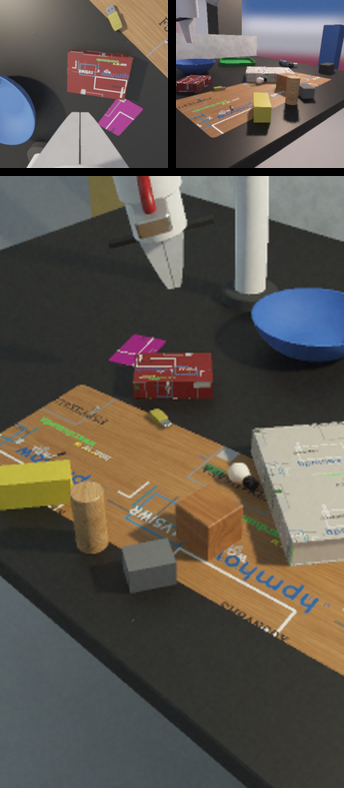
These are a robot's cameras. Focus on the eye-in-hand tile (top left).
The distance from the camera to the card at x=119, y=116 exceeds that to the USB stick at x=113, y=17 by 75 millimetres.
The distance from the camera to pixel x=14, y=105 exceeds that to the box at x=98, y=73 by 96 millimetres.
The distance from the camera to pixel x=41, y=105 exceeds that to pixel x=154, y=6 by 113 millimetres.
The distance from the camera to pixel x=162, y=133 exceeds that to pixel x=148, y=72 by 41 millimetres.
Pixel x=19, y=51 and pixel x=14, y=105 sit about 135 millimetres from each other.
